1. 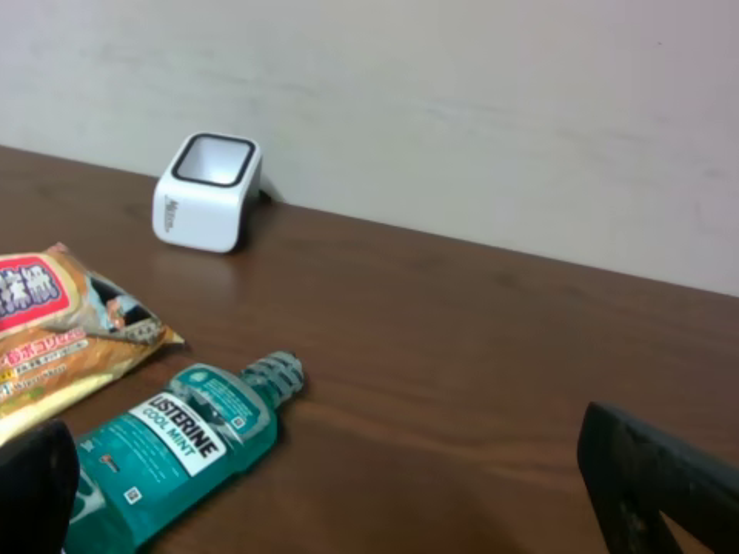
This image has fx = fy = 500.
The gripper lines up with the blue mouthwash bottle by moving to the left.
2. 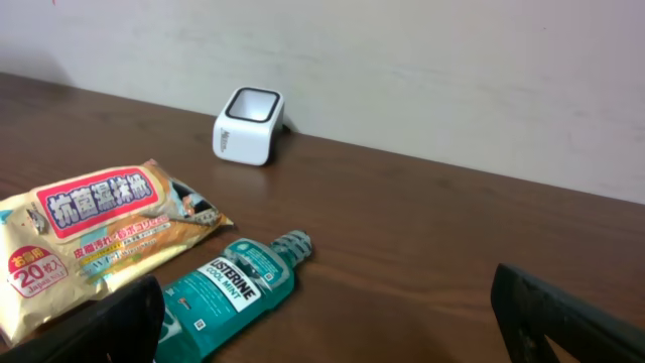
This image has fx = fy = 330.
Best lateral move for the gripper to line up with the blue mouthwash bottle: left.
